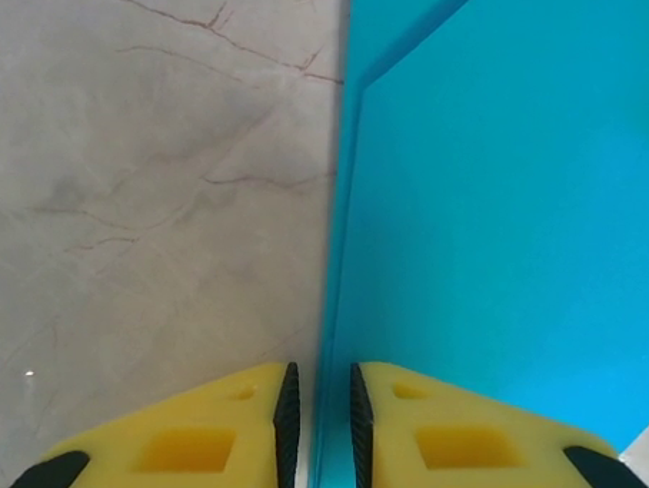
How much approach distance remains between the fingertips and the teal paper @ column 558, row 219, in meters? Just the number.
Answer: 0.017
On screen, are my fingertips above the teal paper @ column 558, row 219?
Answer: no
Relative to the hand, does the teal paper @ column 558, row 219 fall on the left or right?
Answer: right
